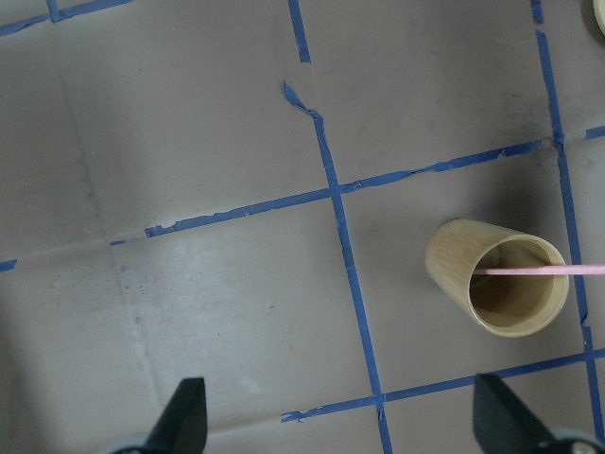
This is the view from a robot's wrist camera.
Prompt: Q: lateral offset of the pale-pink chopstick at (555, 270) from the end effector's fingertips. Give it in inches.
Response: right: 7.2 in

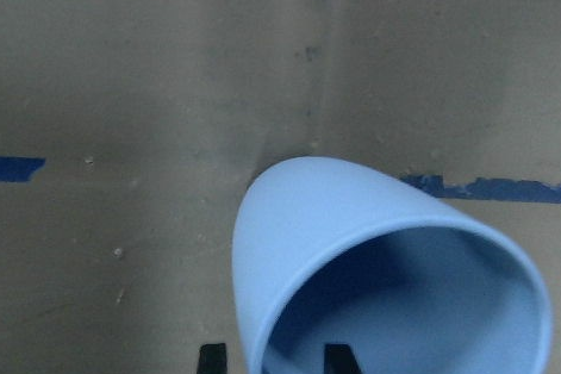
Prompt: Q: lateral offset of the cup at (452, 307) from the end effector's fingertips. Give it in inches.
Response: right: 2.2 in

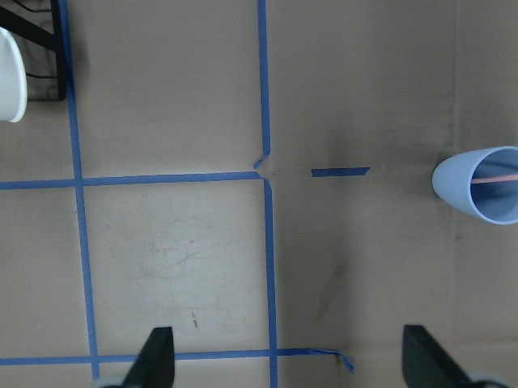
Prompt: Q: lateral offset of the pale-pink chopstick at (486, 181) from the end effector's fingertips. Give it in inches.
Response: right: 10.2 in

